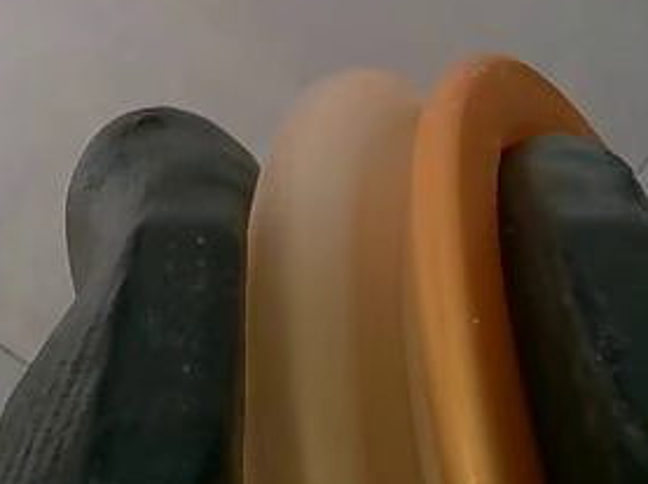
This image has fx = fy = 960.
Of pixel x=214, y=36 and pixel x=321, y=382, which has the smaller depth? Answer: pixel x=321, y=382
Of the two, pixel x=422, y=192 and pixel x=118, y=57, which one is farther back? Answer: pixel x=118, y=57
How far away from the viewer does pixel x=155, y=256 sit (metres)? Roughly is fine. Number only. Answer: 0.07
